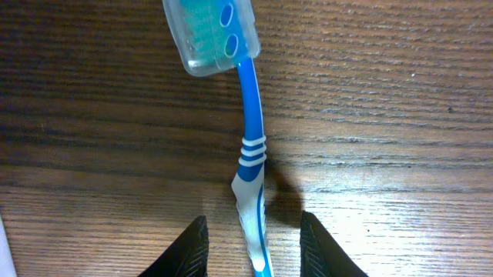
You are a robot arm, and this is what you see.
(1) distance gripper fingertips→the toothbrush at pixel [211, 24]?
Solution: ~7.2 cm
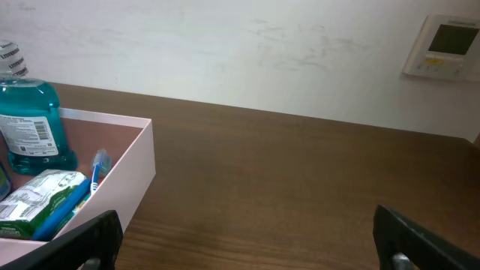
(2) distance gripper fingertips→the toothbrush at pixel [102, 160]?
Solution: ~28.9 cm
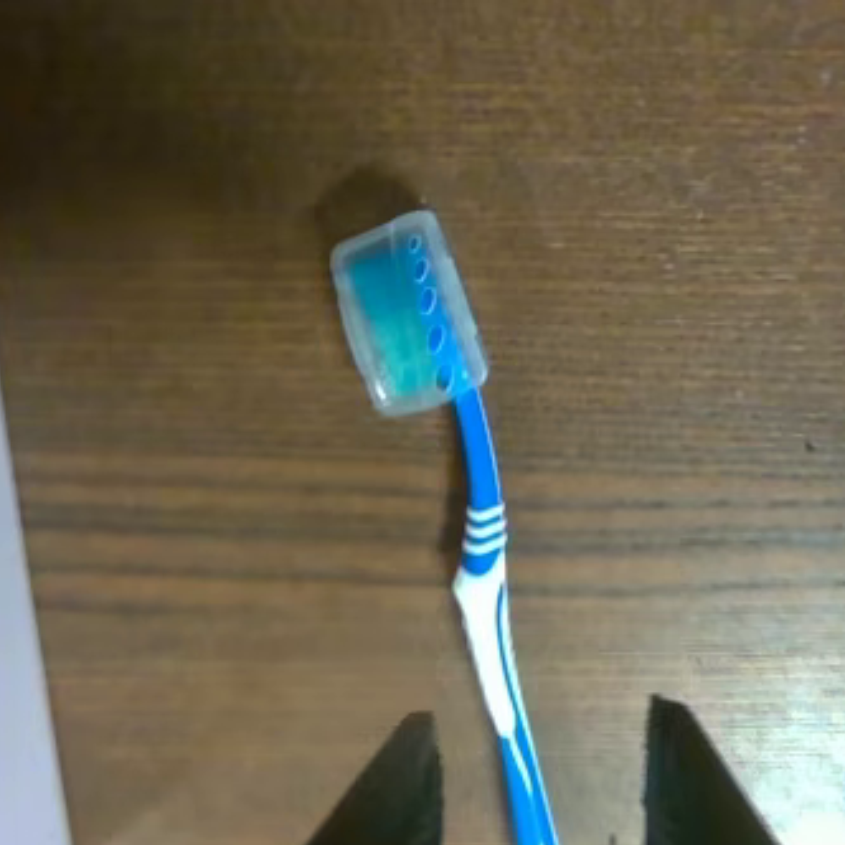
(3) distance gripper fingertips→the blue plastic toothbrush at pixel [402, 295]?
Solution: ~9.2 cm
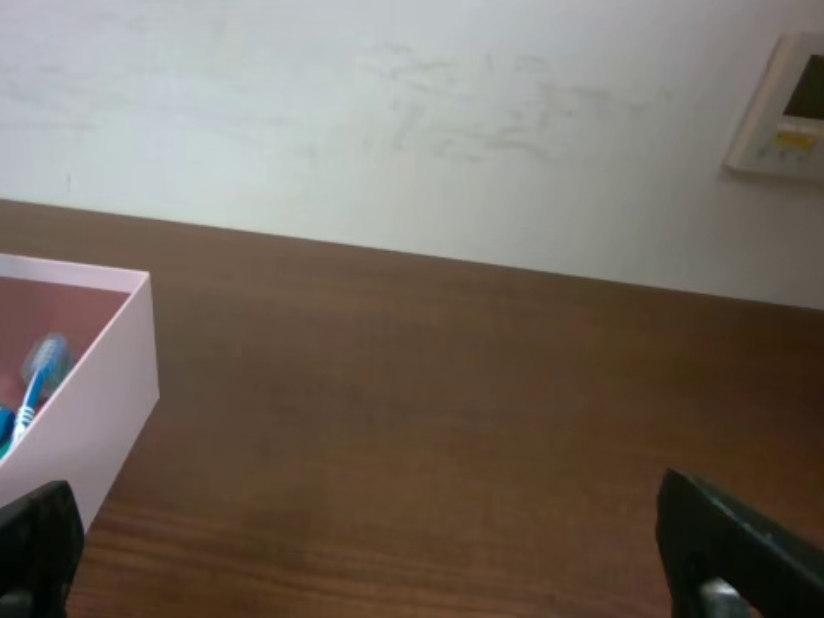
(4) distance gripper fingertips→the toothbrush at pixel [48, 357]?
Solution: ~29.0 cm
